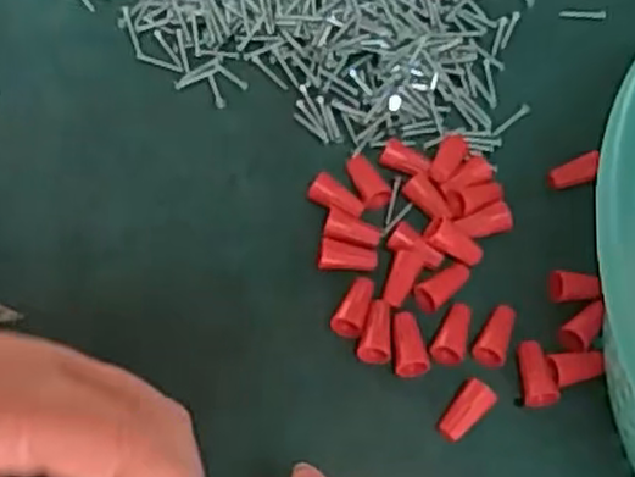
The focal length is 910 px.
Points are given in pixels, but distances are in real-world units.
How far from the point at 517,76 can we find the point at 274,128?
0.11m

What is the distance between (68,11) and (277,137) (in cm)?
11.5

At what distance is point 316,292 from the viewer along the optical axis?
0.34m

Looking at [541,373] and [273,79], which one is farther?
[273,79]

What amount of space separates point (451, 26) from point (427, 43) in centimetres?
2.1

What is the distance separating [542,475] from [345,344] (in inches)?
3.29

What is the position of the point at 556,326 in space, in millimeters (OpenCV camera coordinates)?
(90, 33, 345)

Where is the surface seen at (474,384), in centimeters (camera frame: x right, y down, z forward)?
(5.6, 5.2, 32.5)

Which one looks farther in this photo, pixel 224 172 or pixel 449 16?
pixel 449 16

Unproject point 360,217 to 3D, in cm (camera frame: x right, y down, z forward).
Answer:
(1.7, -0.8, 35.7)

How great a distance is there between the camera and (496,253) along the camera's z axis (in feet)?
1.18

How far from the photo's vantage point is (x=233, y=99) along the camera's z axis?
387 mm

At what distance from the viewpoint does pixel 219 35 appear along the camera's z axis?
39.9 centimetres

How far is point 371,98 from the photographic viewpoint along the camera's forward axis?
386 millimetres

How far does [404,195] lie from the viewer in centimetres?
36.7

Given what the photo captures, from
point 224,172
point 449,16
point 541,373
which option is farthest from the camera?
point 449,16

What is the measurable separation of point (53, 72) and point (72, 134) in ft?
0.11

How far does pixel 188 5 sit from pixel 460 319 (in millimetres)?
184

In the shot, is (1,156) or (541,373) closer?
(541,373)

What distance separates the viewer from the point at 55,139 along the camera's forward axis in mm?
379

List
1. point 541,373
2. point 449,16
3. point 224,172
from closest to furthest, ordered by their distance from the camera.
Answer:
point 541,373 → point 224,172 → point 449,16

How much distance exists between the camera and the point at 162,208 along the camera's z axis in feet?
1.20

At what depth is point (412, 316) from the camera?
0.34m
